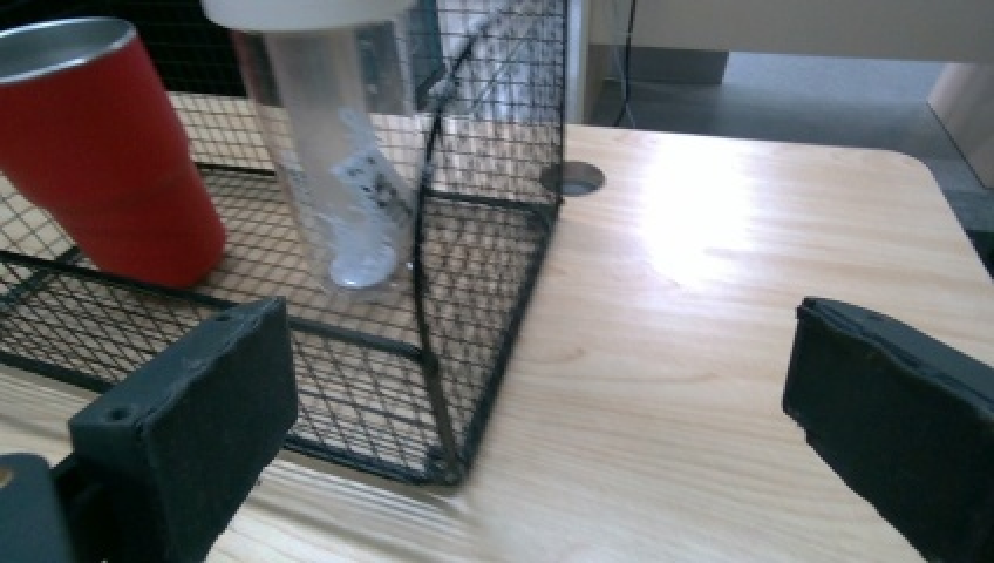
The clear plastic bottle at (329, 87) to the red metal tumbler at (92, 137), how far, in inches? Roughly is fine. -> 5 inches.
